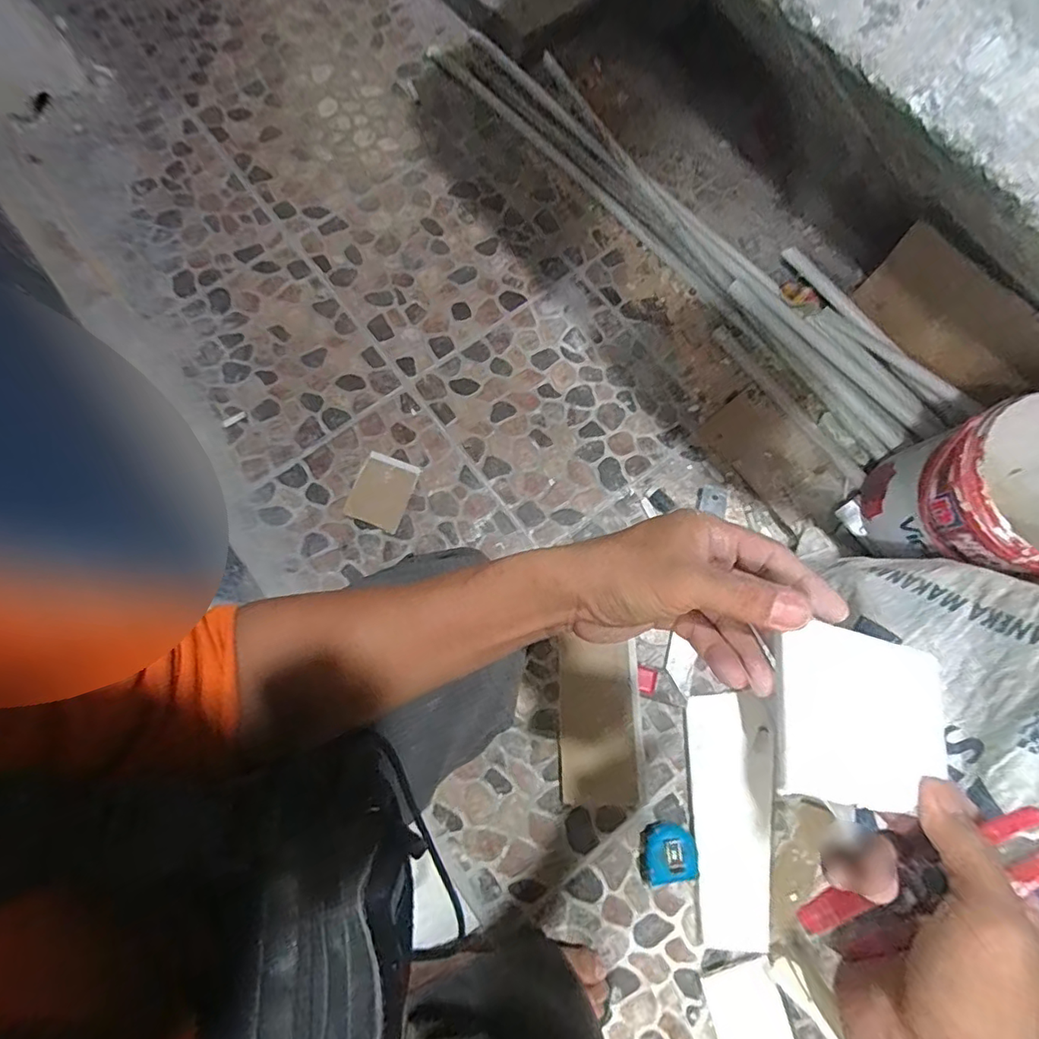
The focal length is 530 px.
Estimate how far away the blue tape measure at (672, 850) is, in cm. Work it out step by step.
Endpoints: (660, 821), (660, 887)
Physical size ≈ 7.9 cm
Size in the image = 887 - 821 = 66 px
Distance from the camera = focal length * physical size / size in the image = 530 * 7.9 / 66 = 63.4 cm
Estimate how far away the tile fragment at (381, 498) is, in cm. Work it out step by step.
Endpoints: (394, 458), (366, 526)
Physical size ≈ 10.5 cm
Size in the image = sqrt((394 - 366)^2 + (526 - 458)^2) = 74 px
Distance from the camera = focal length * physical size / size in the image = 530 * 10.5 / 74 = 75.2 cm
